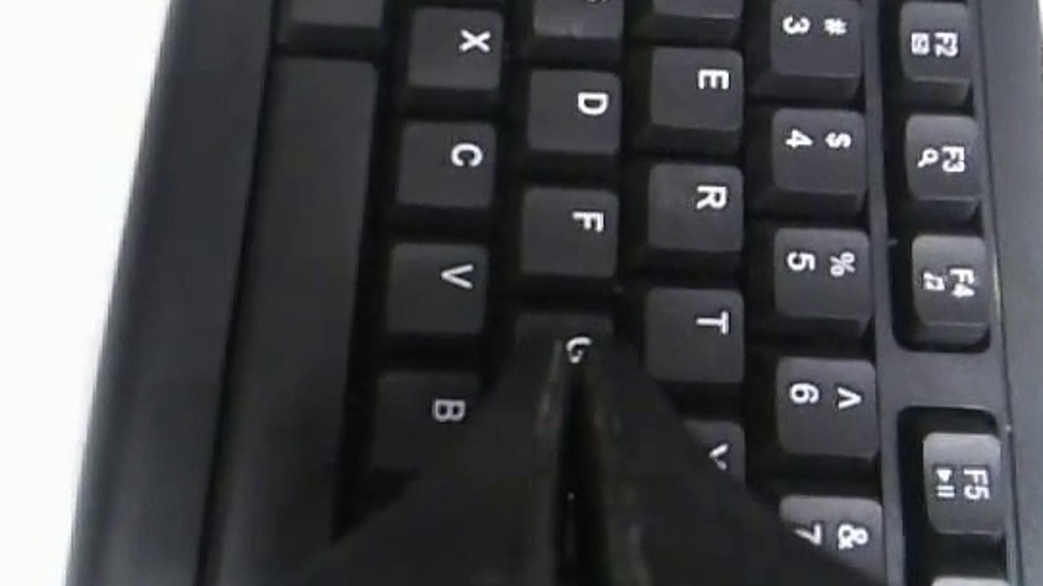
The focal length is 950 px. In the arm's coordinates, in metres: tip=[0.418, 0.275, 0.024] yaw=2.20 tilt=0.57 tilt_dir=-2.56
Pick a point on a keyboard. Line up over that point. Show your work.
Keyboard: pixel (650, 54)
Going straight down, the gripper lands at: (565, 448)
Gap right in the image ≈ 0.013 m
Gap up in the image ≈ 0.060 m
Image right, in the arm's axes = (cos(yaw), sin(yaw)) = (cos(2.20), sin(2.20)) = (-0.589, 0.808)
Image up, in the arm's axes = (-sin(yaw), cos(yaw)) = (-0.808, -0.589)
Move = gap right * image right + gap up * image up = 0.013 * (-0.589, 0.808) + 0.060 * (-0.808, -0.589) = (-0.056, -0.025) m
Target = tip + move = (0.418, 0.275) + (-0.056, -0.025) = (0.362, 0.250) m
Length of the move = sqrt((-0.056)^2 + (-0.025)^2) = 0.061 m
Already lined up (within 0.02 m)? 0.061 >= 0.02, so no
